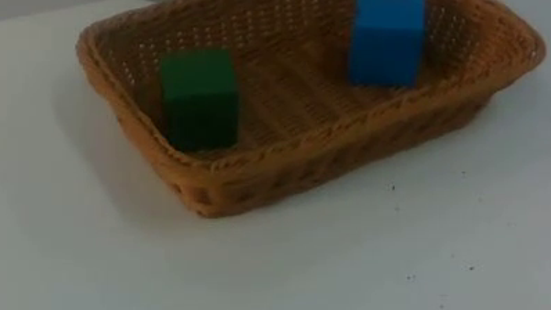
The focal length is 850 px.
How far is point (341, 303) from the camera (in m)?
0.521
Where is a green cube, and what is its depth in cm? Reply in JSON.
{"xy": [200, 98], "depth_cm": 56.7}
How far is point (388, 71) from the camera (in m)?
0.635
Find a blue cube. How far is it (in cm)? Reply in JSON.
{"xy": [386, 38], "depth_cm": 61.4}
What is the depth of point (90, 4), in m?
0.763
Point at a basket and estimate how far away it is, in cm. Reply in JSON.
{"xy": [328, 152], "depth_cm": 55.1}
